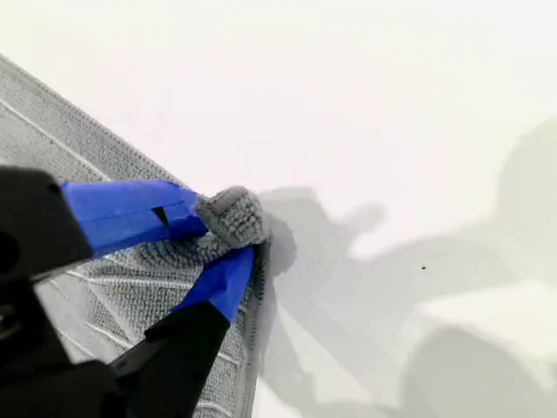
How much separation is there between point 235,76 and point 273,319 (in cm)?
9.5

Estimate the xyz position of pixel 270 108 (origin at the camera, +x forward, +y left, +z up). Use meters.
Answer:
(0.137, 0.004, 0.035)

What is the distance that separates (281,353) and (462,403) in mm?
69

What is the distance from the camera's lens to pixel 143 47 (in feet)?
0.49

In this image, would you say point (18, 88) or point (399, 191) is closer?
point (399, 191)

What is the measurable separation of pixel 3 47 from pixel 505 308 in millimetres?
228

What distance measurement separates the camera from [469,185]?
0.12 metres

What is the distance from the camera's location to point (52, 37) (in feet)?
0.54

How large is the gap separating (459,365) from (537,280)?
0.130ft

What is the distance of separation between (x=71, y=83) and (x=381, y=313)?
0.15m

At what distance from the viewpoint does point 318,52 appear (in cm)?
12.6

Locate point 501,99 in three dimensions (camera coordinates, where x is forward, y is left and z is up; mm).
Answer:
(112, -62, 31)

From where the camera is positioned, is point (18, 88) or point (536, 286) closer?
point (536, 286)

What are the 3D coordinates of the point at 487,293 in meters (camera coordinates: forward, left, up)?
(0.127, -0.066, -0.027)

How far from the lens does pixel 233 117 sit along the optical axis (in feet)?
0.47

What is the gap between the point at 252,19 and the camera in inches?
5.22

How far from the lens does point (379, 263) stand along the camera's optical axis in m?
0.14

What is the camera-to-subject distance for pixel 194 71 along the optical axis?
14.3 cm

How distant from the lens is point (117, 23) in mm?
152

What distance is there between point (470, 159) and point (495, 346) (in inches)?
2.48
